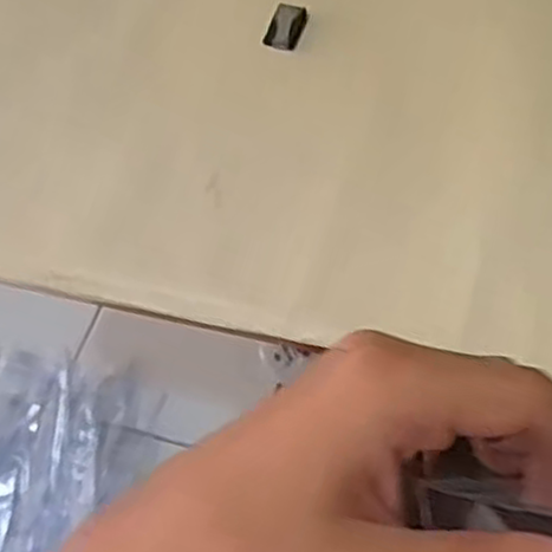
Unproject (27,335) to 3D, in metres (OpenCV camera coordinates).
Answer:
(-0.359, 0.089, 1.339)

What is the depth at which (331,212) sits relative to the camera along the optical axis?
323 millimetres

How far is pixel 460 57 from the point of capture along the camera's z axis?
34.5 cm

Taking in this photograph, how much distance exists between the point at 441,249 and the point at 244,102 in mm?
110

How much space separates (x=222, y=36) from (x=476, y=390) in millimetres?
233

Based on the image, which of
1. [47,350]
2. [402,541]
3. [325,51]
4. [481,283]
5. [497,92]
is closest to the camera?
[402,541]

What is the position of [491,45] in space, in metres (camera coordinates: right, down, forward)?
(0.090, -0.096, 0.342)

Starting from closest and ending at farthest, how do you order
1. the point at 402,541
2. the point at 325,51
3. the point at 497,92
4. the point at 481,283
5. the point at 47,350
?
the point at 402,541
the point at 481,283
the point at 497,92
the point at 325,51
the point at 47,350

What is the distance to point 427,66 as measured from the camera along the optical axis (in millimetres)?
347

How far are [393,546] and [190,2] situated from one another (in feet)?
0.91

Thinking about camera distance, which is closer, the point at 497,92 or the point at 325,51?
the point at 497,92

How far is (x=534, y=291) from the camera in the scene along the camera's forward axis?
0.956ft

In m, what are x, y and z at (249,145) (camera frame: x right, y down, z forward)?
(-0.009, -0.052, 0.348)

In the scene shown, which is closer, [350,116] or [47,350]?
[350,116]

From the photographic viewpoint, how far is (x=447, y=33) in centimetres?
35.3

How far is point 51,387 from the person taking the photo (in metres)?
1.24

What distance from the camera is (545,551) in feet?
0.63

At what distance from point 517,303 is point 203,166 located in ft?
0.45

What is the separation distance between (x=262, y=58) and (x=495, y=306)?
0.500 ft

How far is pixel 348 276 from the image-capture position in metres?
0.31

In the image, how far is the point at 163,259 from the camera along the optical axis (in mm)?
327

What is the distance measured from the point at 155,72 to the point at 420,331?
16.7 centimetres

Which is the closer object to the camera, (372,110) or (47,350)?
(372,110)
